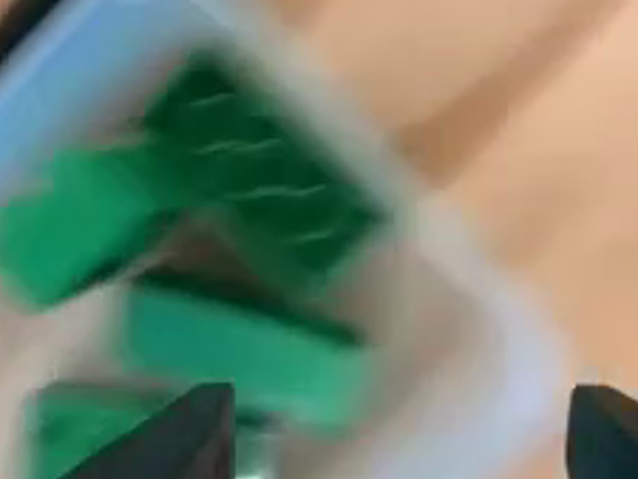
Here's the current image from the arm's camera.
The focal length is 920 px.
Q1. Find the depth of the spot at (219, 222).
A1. 25.0 cm, roughly.

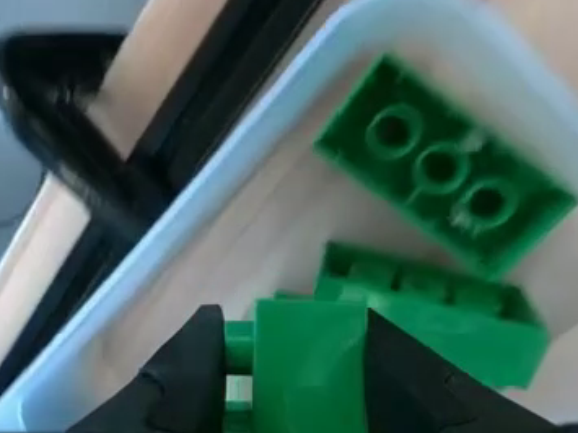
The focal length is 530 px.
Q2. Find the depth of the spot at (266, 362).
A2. 8.8 cm, roughly.

